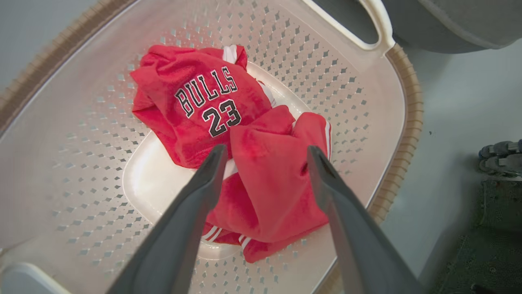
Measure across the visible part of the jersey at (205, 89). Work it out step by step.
Actual size ≈ 13.8 cm
Edges: (154, 132), (246, 56)
Size in the image = √((246 − 154)² + (132 − 56)²) = 119 px
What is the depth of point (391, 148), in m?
0.170
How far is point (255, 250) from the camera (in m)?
0.198
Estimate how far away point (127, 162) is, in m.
0.220
